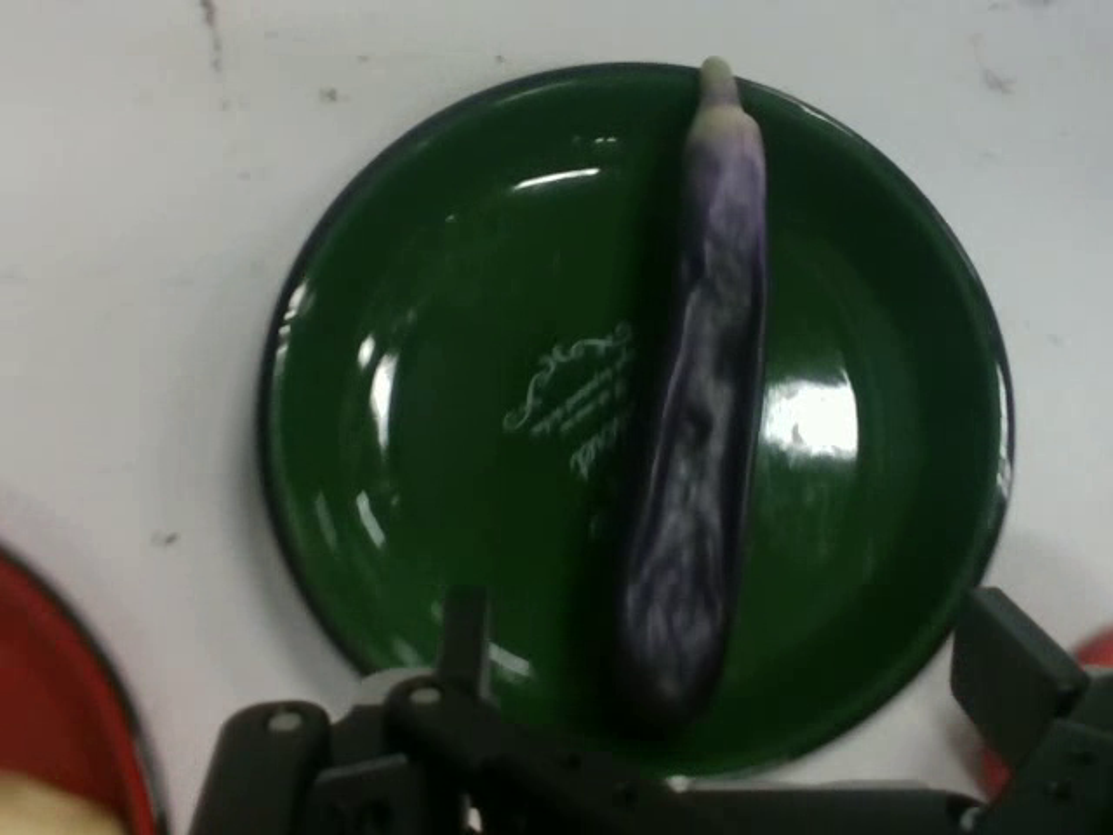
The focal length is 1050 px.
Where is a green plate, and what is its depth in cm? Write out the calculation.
Location: (433, 400)
Edges: (285, 285), (1000, 527)
Size in the image = √((1000 − 285)² + (527 − 285)²) = 755 px
Actual size ≈ 23.3 cm
Depth = focal length × actual size ÷ size in the image = 1050 × 23.3 ÷ 755 = 32.4 cm
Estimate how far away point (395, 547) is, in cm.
33.1
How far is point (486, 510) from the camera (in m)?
0.338
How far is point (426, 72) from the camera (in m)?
0.387
